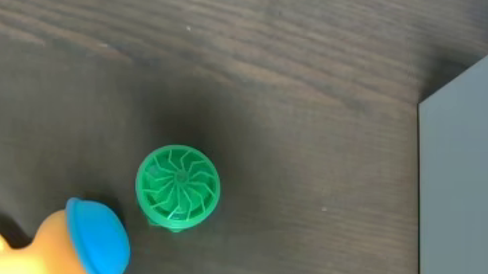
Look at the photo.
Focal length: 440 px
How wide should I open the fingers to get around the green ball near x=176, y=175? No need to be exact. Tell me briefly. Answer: Around 0.05 metres, I'd say.
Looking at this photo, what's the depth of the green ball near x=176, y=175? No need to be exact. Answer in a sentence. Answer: It's about 0.26 metres away.
